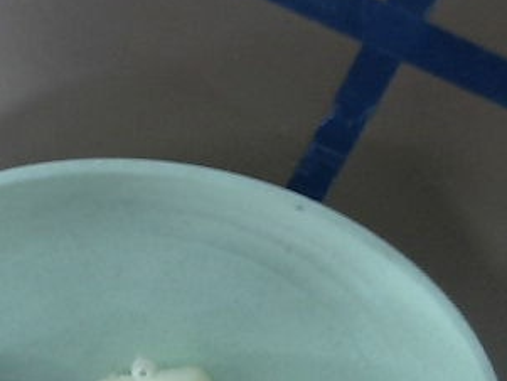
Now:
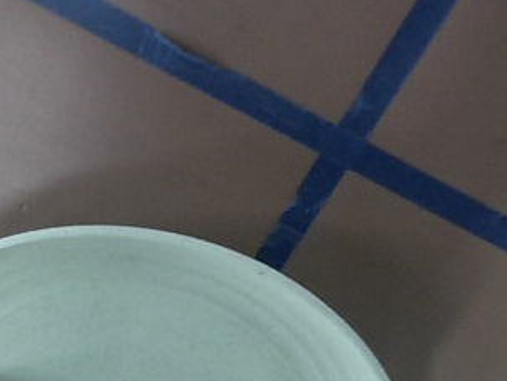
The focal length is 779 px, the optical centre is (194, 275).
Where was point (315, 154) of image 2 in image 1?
[357, 44]
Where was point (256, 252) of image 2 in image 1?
[287, 182]
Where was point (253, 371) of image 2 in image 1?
[291, 337]
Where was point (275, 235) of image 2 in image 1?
[309, 159]
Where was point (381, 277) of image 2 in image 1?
[450, 204]
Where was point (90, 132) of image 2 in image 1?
[54, 38]
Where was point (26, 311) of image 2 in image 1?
out of view
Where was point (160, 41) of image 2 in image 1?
out of view
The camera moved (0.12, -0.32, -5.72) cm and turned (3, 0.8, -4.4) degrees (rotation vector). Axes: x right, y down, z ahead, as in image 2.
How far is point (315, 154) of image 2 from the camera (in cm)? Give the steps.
In image 1: (357, 44)
Lens distortion: small
With the camera's turn undone = (357, 44) rotated by (-3, -0.8, 4.4) degrees = (359, 101)
Parallax in y = 101 − 154 = -53 px
Pixels from centre = 101 − 275 = -174 px
Depth = (focal length × move down − pixels from centre × move ahead) / parallax = (779 × (-0.32) − (-174) × (-5.72)) / (-53) = (-249.28 − 995.28) / (-53) = -1244.56 / (-53) = 23.5 cm
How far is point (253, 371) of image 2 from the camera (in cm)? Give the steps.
In image 1: (291, 337)
Lens distortion: small
With the camera's turn undone = (291, 337) rotated by (-3, -0.8, 4.4) degrees = (274, 385)
Parallax in x = 274 − 253 = 21 px
Pixels from centre = 274 − 194 = 80 px
Depth = (focal length × move right − pixels from centre × move ahead) / parallax = (779 × 0.12 − 80 × (-5.72)) / 21 = (93.48 − (-457.6)) / 21 = 551.08 / 21 = 26.2 cm
